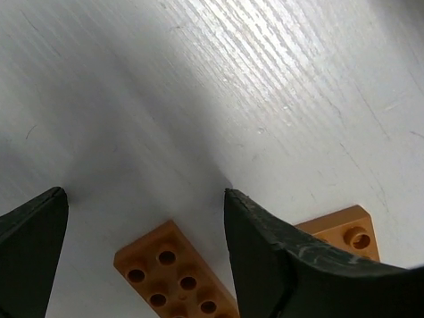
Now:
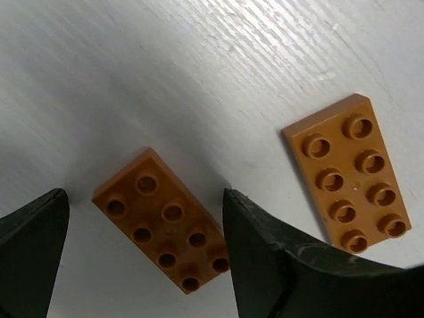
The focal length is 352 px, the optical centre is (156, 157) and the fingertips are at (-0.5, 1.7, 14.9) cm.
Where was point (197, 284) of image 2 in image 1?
out of view
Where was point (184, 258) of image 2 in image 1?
out of view
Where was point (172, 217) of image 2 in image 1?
[187, 286]
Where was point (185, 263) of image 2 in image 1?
out of view
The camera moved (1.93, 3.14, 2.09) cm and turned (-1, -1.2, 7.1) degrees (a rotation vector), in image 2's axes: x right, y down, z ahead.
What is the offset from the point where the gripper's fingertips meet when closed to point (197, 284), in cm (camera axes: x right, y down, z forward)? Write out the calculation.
Match in image 1: out of view, so can't triangulate
Depth by eye ≈ 16.0 cm
Right of the camera = (x - centre x) · depth / focal length = (197 - 156) · 16.0 / 352 = 1.9 cm
Down from the camera = (y - centre y) · depth / focal length = (284 - 157) · 16.0 / 352 = 5.8 cm
Offset = (right, down, depth) - fingertips = (1.9, 5.8, 16.0) - (-0.5, 1.7, 14.9) = (2.4, 4.1, 1.1) cm
Between the fingers? no
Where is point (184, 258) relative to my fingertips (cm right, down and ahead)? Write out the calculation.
Match in image 1: out of view, so can't triangulate
Depth by eye ≈ 15.5 cm
Right of the camera = (x - centre x) · depth / focal length = (184 - 156) · 15.5 / 352 = 1.2 cm
Down from the camera = (y - centre y) · depth / focal length = (258 - 157) · 15.5 / 352 = 4.4 cm
Offset = (right, down, depth) - fingertips = (1.2, 4.4, 15.5) - (-0.5, 1.7, 14.9) = (1.7, 2.7, 0.6) cm
Between the fingers? no
